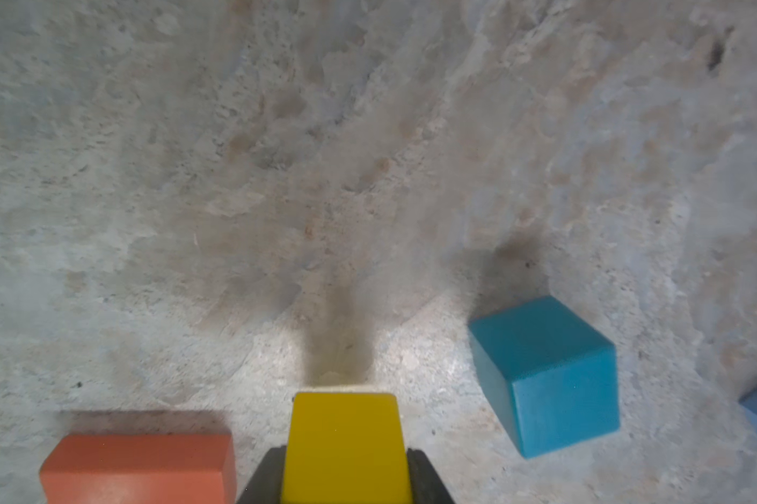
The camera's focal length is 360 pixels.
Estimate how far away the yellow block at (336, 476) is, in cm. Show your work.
Actual size ~ 2.9 cm
Endpoints: (283, 476), (408, 476)
Size in the image = 408 - 283 = 125 px
Distance from the camera = focal length * actual size / size in the image = 360 * 2.9 / 125 = 8.4 cm
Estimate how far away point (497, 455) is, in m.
0.14
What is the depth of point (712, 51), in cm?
9.9
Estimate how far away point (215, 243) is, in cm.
11.1
